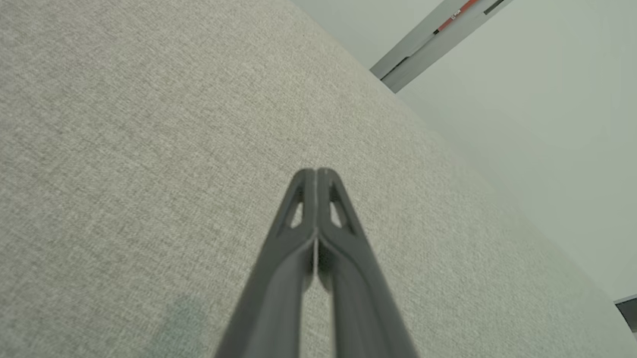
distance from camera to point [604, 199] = 0.838 metres
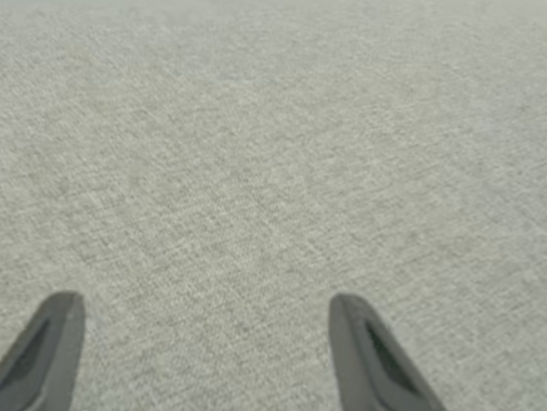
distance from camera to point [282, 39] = 0.286 metres
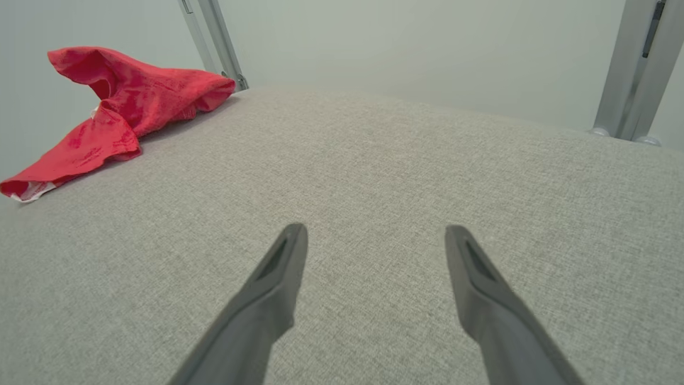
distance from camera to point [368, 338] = 0.168 metres
